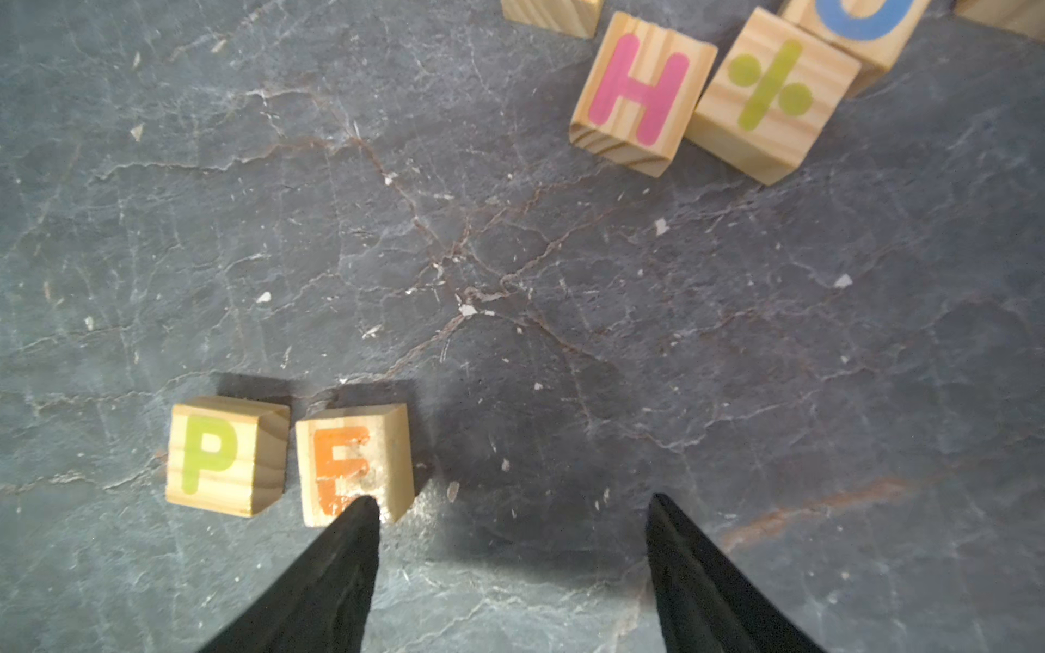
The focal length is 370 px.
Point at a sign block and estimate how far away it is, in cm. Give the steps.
Pixel: (781, 80)
Opposite edges: (720, 68), (822, 129)
Size in the image = √((822 - 720)² + (129 - 68)²) = 119 px
Physical size ≈ 3.0 cm
Distance from the camera = focal length · physical size / size in the image = 370 · 3.0 / 119 = 9.3 cm
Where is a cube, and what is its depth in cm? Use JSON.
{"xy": [868, 28], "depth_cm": 9.4}
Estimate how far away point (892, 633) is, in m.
0.104
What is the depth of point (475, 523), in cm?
11.8
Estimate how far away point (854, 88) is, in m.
0.102
